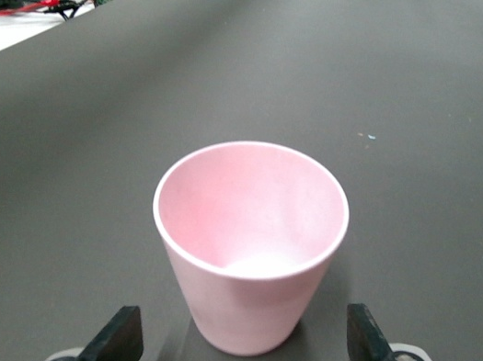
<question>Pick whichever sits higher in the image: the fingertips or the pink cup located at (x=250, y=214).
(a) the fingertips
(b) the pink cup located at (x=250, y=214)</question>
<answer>b</answer>
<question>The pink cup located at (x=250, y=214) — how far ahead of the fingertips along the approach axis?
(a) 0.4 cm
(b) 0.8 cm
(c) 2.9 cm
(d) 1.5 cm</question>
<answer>c</answer>
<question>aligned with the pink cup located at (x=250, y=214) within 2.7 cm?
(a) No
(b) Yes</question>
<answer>a</answer>
